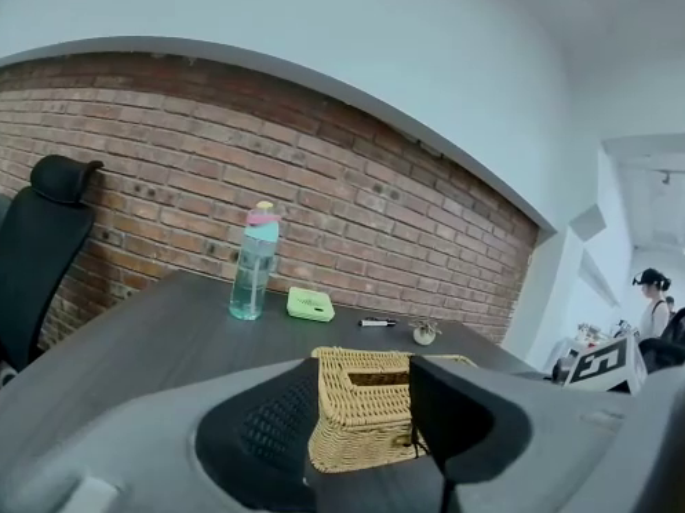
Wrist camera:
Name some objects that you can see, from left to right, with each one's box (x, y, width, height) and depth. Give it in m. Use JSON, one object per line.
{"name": "clear water bottle", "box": [229, 201, 49, 119], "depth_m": 0.429}
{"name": "green soap dish", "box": [287, 287, 48, 34], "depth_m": 0.565}

